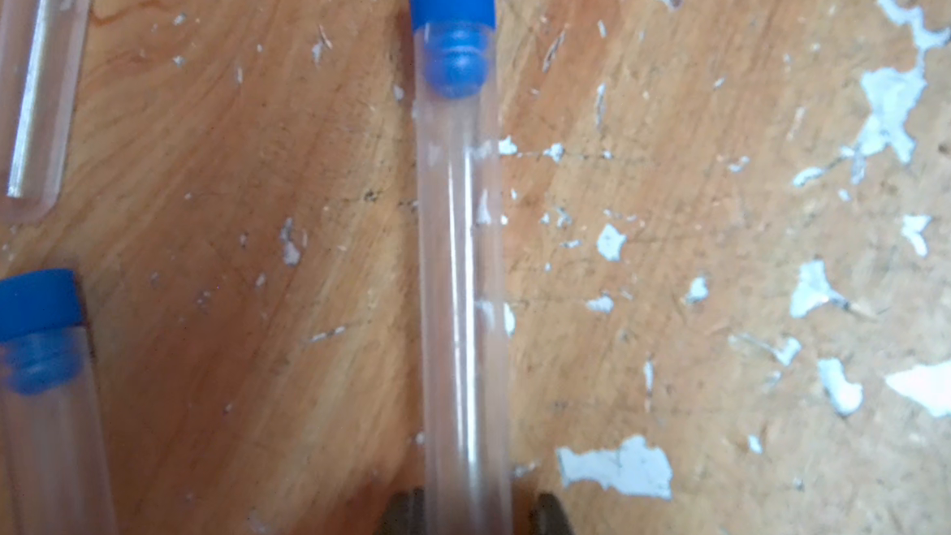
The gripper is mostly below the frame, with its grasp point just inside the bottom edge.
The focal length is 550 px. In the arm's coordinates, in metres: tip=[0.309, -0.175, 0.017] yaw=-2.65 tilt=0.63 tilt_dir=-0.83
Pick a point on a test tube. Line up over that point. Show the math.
Test tube: at (29, 306)
Where the gripper would land: (486, 523)
Offset right in the image ~ -0.087 m
Offset up in the image ~ 0.035 m
Image right, in the arm's axes = (cos(yaw), sin(yaw)) = (cos(-2.65), sin(-2.65)) = (-0.882, -0.472)
Image up, in the arm's axes = (-sin(yaw), cos(yaw)) = (0.472, -0.882)
Move = offset right * image right + offset up * image up = -0.087 * (-0.882, -0.472) + 0.035 * (0.472, -0.882) = (0.093, 0.010) m
New position = tip + move = (0.309, -0.175) + (0.093, 0.010) = (0.402, -0.165) m
Distance to move = sqrt(0.093**2 + 0.010**2) = 0.094 m
Lined up before moving (within 0.02 m)? 0.094 >= 0.02, so no
